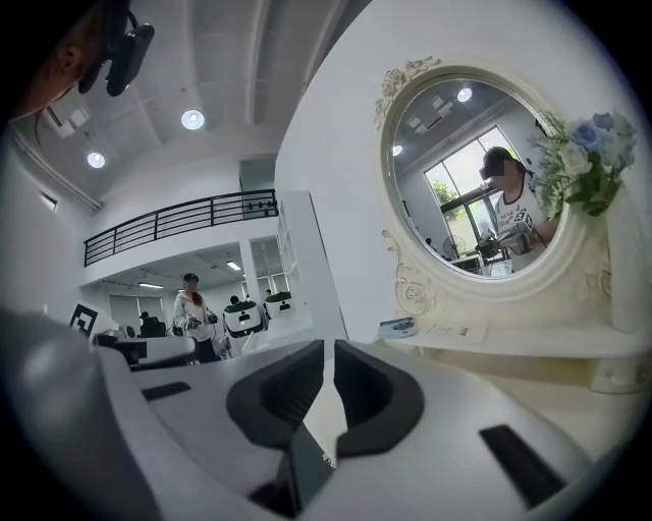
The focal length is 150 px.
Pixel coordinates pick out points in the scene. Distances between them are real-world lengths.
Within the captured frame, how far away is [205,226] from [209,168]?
1902 millimetres

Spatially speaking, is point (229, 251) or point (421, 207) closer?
point (421, 207)

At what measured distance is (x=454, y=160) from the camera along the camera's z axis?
274 mm

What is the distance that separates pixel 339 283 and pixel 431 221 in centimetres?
81.8

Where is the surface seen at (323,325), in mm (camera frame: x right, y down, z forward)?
(-25, 476, 1134)

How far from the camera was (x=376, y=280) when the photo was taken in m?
0.724

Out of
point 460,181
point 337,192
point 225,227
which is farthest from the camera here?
point 225,227

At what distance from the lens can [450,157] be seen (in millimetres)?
280

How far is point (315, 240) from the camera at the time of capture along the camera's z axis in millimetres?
1248

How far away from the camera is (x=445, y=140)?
0.276 m

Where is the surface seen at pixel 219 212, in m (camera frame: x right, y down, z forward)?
(-2.485, -1.196, 3.035)

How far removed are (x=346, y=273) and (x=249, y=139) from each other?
5.186 m

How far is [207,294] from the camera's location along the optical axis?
4.187 meters

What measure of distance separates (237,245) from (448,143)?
12.035ft

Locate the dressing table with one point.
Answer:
(600, 428)

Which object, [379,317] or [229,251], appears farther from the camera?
[229,251]

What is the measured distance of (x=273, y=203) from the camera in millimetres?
3533

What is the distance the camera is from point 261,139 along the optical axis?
12.074 feet
